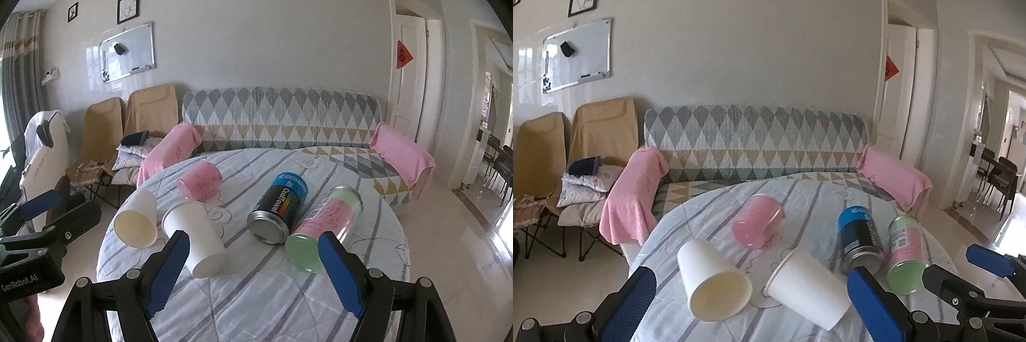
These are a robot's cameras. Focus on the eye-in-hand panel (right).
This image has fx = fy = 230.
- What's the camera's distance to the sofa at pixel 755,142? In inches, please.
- 54.9 in.
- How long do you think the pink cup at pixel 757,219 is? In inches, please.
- 3.5 in.
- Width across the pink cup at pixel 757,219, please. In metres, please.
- 0.063 m.
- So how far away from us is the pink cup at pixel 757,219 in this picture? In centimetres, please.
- 33.5 cm.
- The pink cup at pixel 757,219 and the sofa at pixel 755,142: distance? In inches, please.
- 44.5 in.
